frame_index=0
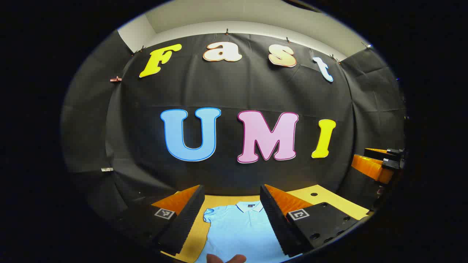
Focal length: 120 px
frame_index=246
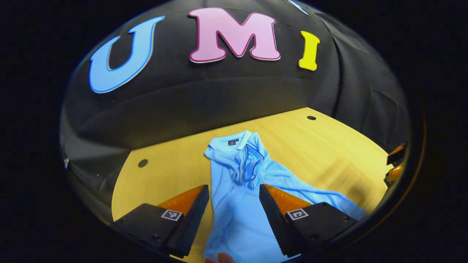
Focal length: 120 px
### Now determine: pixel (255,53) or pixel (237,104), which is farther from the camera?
pixel (237,104)

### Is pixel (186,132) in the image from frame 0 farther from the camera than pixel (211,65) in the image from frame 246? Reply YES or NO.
YES

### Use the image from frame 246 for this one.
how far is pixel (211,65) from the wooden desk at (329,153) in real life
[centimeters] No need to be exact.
50 cm

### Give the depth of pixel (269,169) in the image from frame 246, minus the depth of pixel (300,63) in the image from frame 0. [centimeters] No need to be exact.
-33 cm

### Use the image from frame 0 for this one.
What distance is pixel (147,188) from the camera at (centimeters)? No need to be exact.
57 cm

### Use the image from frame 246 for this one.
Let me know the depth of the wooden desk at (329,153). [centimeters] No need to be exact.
28 cm

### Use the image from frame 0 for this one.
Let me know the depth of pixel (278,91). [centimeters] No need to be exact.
60 cm

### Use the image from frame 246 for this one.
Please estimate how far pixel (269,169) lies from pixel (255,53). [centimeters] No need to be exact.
42 cm

